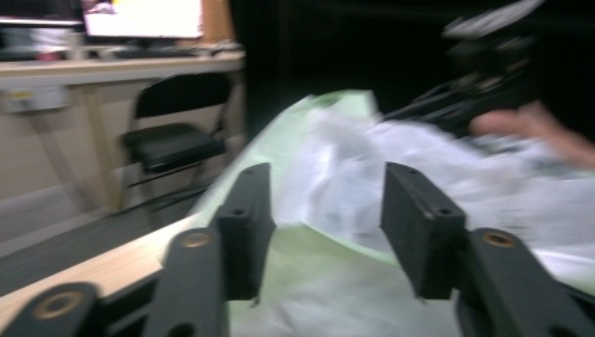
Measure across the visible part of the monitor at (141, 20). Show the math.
Real size ≈ 59.6 cm
Edges: (84, 20), (201, 20)
Apparent size = 201 - 84 = 117 px
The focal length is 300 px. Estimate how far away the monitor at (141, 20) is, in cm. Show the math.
Depth = focal length × real size / apparent size = 300 × 59.6 / 117 = 152.8 cm
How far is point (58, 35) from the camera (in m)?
1.380
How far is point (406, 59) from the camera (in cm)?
129.7
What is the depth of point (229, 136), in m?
1.927
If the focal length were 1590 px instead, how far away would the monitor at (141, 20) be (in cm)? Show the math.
Depth = focal length × real size / apparent size = 1590 × 59.6 / 117 = 809.9 cm
